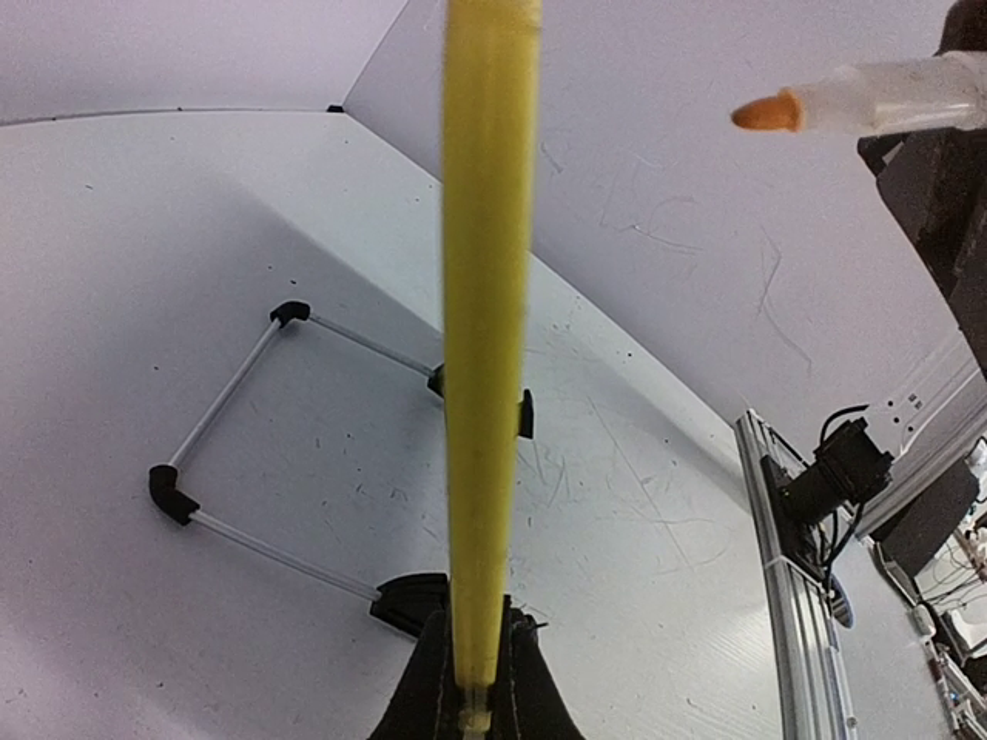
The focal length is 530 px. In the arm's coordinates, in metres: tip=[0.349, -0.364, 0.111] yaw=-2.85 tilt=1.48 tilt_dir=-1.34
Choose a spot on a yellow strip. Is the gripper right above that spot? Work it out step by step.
Yellow strip: pixel (491, 37)
Where the gripper would land: (308, 737)
Gap right in the image ≈ -0.051 m (measured parallel to the ground, though from here the point appears right of the landing spot)
Gap up in the image ≈ -0.015 m (measured parallel to the ground, though from here the point appears above the landing spot)
Image right, in the arm's axes = (cos(yaw), sin(yaw)) = (cos(-2.85), sin(-2.85)) = (-0.958, -0.287)
Image up, in the arm's axes = (-sin(yaw), cos(yaw)) = (0.287, -0.958)
Move = gap right × image right + gap up × image up = -0.051 × (-0.958, -0.287) + (-0.015) × (0.287, -0.958) = (0.045, 0.029) m
Target = tip + move = (0.349, -0.364) + (0.045, 0.029) = (0.394, -0.335) m
Distance to move = √(0.045² + 0.029²) = 0.054 m
Lined up (within 0.02 m)? 0.054 ≥ 0.02, so no
